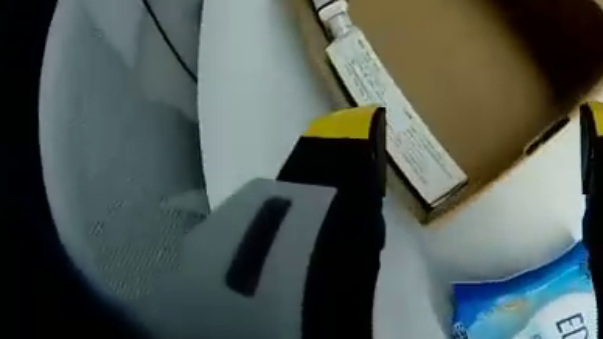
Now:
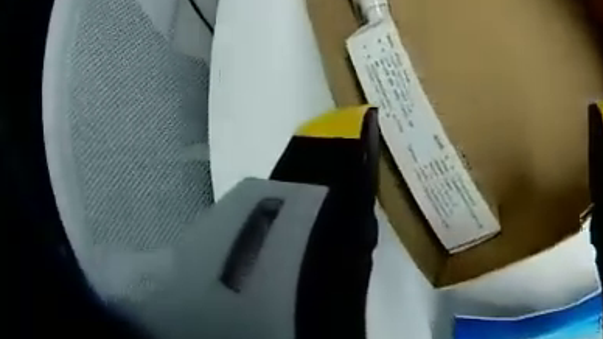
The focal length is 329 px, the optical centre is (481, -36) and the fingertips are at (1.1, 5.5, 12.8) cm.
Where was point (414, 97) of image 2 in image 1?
[384, 82]
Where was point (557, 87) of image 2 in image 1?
[493, 69]
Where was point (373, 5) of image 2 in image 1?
[341, 26]
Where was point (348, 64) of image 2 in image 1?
[330, 67]
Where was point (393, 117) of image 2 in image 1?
[370, 100]
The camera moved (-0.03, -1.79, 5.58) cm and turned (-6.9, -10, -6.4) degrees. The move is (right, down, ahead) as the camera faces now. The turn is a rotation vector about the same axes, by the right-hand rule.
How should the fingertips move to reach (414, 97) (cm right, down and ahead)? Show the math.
Match in image 1: (384, 82)
Lens distortion: small
Without the rotation = (384, 82) rotated by (6.9, 10, 6.4) degrees = (437, 28)
Parallax in y = 28 - 97 = -69 px
Pixels from centre = 28 - (-36) = 64 px
Depth = (focal length · move down - pixels from centre · move ahead) / parallax = (329 · (-1.79) - 64 · 5.58) / (-69) = (-588.91 - 357.12) / (-69) = -946.03 / (-69) = 13.7 cm
Right of the camera ≈ -3.0 cm
Down from the camera ≈ 6.0 cm
From the fingertips = (right, down, depth) - fingertips = (-3.0, 6.0, 13.7) - (1.1, 5.5, 12.8) = (-4.1, 0.5, 0.9) cm
Is that point where the fingertips would close? maybe
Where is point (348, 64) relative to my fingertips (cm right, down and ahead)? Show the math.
Match in image 1: (330, 67)
Lens distortion: large, but it has little effect on this depth
Without the rotation = (330, 67) rotated by (6.9, 10, 6.4) degrees = (391, 7)
Parallax in y = 7 - 64 = -57 px
Pixels from centre = 7 - (-36) = 43 px
Depth = (focal length · move down - pixels from centre · move ahead) / parallax = (329 · (-1.79) - 43 · 5.58) / (-57) = (-588.91 - 239.94) / (-57) = -828.85 / (-57) = 14.5 cm
Right of the camera ≈ -6.4 cm
Down from the camera ≈ 4.9 cm
From the fingertips = (right, down, depth) - fingertips = (-6.4, 4.9, 14.5) - (1.1, 5.5, 12.8) = (-7.5, -0.6, 1.7) cm
Is that point where the fingertips would close? no
